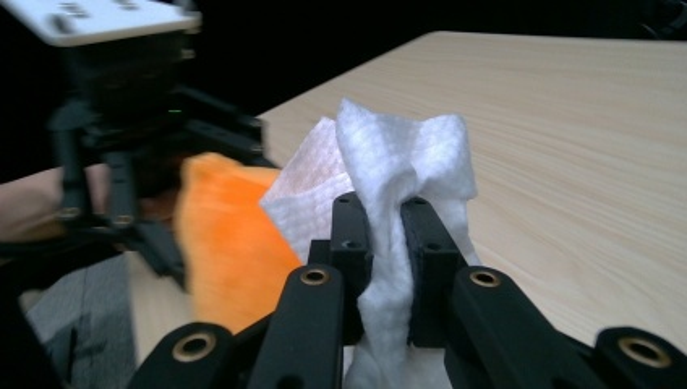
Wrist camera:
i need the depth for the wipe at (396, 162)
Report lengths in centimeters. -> 9.5 centimeters
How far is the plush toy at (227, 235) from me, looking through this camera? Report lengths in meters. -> 0.142 meters
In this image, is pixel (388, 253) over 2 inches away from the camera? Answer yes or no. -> Yes
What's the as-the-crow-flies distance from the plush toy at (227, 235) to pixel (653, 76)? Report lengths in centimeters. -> 43.1 centimeters
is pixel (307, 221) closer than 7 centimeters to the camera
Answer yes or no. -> No
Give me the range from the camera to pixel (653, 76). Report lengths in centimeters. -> 34.6 centimeters
